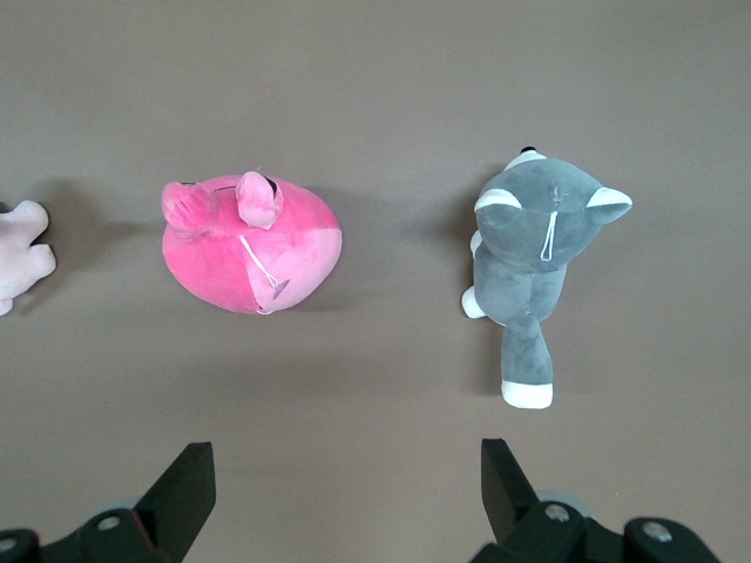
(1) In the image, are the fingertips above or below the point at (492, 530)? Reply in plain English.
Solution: The fingertips appear above the point at (492, 530) in the image.
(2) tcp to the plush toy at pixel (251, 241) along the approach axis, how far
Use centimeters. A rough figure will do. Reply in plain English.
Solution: The remaining forward travel before the fingers are even with the plush toy at pixel (251, 241) is 26 cm.
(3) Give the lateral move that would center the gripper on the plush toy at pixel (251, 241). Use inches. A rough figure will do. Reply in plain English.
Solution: The left/right displacement of the plush toy at pixel (251, 241) relative to the tool tip is 4 in left.
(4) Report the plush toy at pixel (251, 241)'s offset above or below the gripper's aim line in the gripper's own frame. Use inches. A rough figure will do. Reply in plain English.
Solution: In the gripper's own frame, the vertical correction needed to align with the plush toy at pixel (251, 241) is 3 in up.
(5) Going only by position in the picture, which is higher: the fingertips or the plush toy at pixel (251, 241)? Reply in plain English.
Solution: The plush toy at pixel (251, 241) is higher in the picture.
